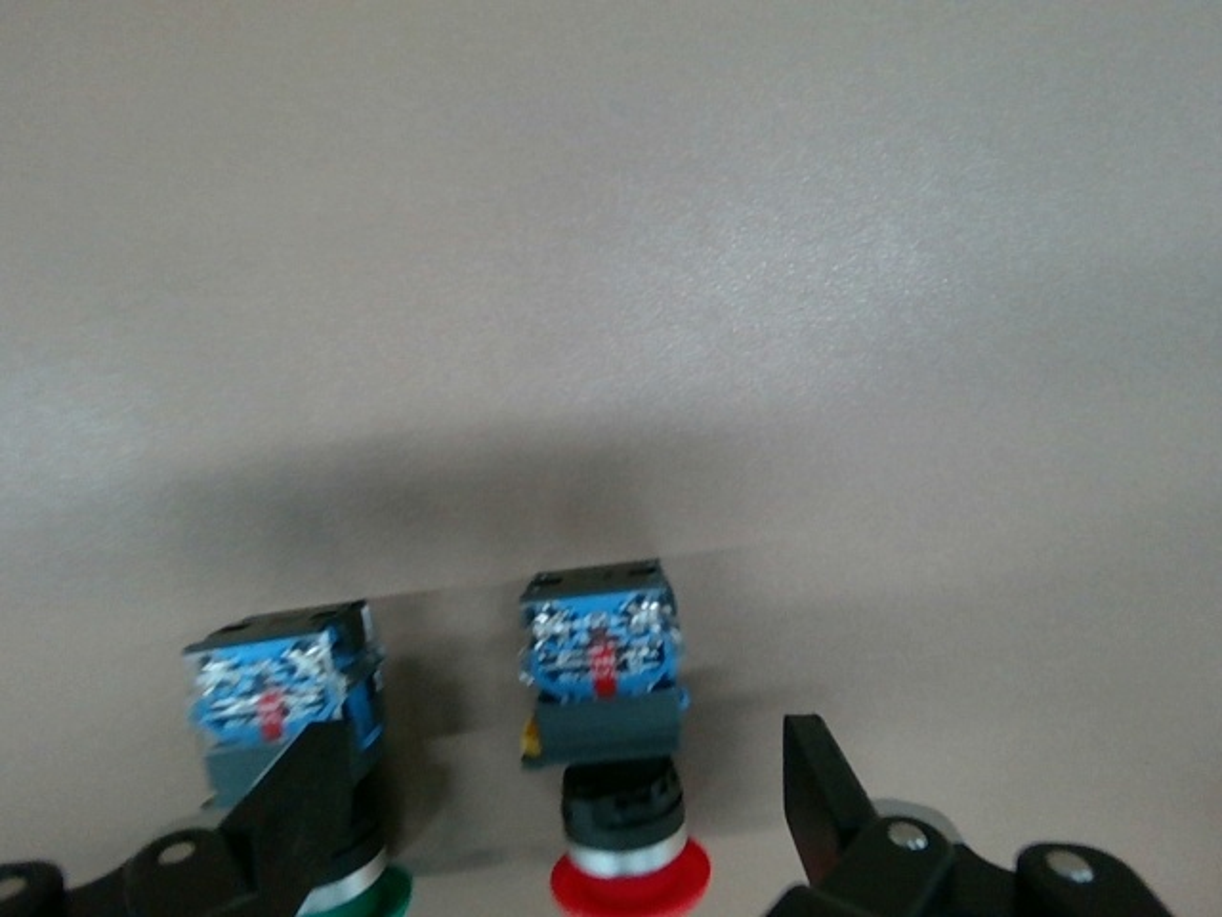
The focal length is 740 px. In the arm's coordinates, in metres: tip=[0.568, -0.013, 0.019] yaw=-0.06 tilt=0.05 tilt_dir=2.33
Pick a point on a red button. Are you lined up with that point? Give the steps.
Red button: pixel (615, 755)
Going straight down, the gripper lands at: (568, 721)
Error right in the image ≈ 0.010 m
Error up in the image ≈ -0.007 m
Image right, in the arm's axes = (cos(yaw), sin(yaw)) = (cos(-0.06), sin(-0.06)) = (0.998, -0.060)
Image up, in the arm's axes = (-sin(yaw), cos(yaw)) = (0.060, 0.998)
Move = error right * image right + error up * image up = 0.010 * (0.998, -0.060) + (-0.007) * (0.060, 0.998) = (0.010, -0.008) m
Goal = tip + move = (0.568, -0.013) + (0.010, -0.008) = (0.578, -0.021) m
Length of the move = sqrt(0.010^2 + (-0.008)^2) = 0.013 m
Lined up (within 0.02 m)? 0.013 < 0.02, so yes
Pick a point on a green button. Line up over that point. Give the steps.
Green button: pixel (287, 717)
Going straight down, the gripper lands at: (568, 721)
Error right in the image ≈ -0.064 m
Error up in the image ≈ 0.002 m
Image right, in the arm's axes = (cos(yaw), sin(yaw)) = (cos(-0.06), sin(-0.06)) = (0.998, -0.060)
Image up, in the arm's axes = (-sin(yaw), cos(yaw)) = (0.060, 0.998)
Move = error right * image right + error up * image up = -0.064 * (0.998, -0.060) + 0.002 * (0.060, 0.998) = (-0.064, 0.006) m
Goal = tip + move = (0.568, -0.013) + (-0.064, 0.006) = (0.504, -0.007) m
Length of the move = sqrt((-0.064)^2 + 0.006^2) = 0.064 m
Lined up before moving (within 0.02 m)? 0.064 >= 0.02, so no
